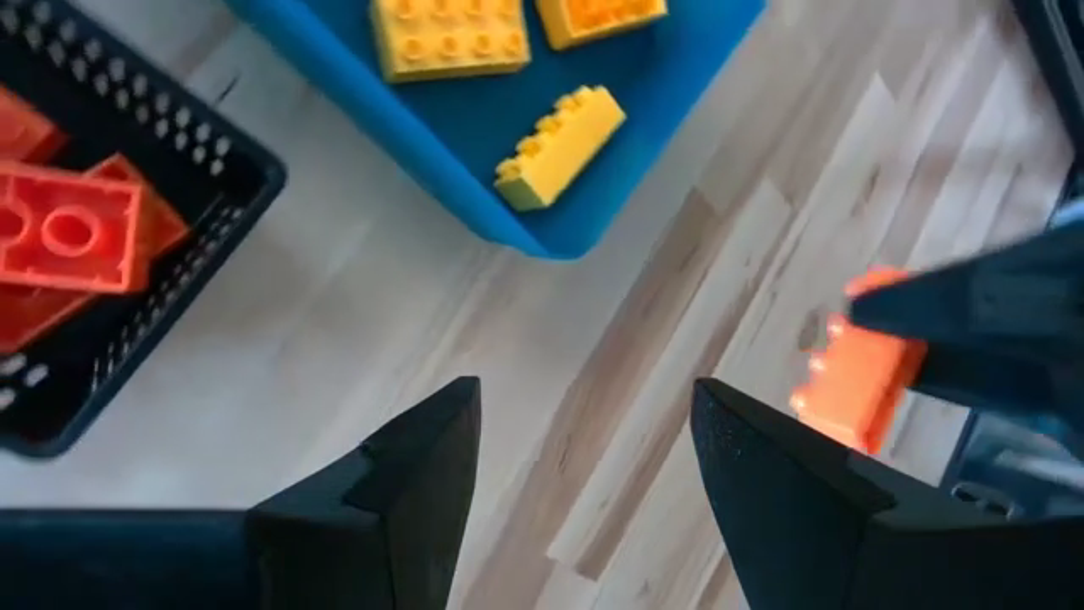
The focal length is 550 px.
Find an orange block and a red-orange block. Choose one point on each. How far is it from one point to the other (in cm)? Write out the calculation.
Orange block: at (31, 138), depth ≈ 17.4 cm
Red-orange block: at (70, 212), depth ≈ 16.0 cm
Offset in the image plane ≈ 3.6 cm
Depth offset = 17.4 - 16.0 = 1.4 cm
Straight-line distance = √(offset in the image plane² + depth offset²) = √(3.6² + 1.4²) = 3.9 cm
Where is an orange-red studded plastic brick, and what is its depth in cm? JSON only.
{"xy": [864, 371], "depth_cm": 20.8}
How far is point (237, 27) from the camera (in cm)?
21.6
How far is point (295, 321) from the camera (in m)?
0.235
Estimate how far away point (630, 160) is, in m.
0.251
